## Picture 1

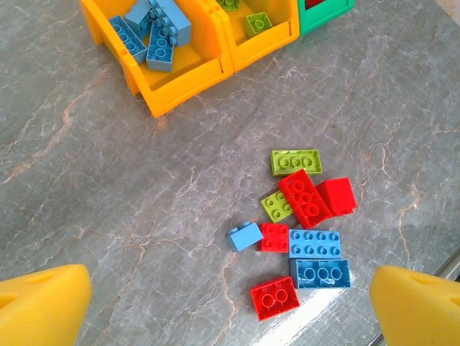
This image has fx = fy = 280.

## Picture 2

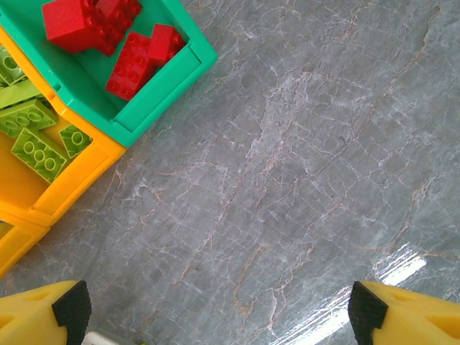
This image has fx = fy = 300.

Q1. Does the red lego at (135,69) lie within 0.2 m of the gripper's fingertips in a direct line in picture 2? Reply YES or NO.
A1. NO.

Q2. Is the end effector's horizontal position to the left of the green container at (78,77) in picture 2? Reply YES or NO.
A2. NO.

